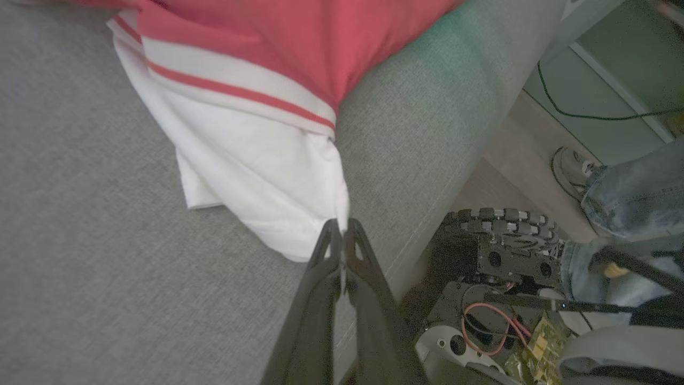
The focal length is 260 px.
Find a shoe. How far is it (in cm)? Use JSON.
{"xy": [572, 168], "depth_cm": 68.6}
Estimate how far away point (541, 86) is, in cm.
71.8
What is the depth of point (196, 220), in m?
0.134
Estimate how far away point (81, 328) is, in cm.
11.0
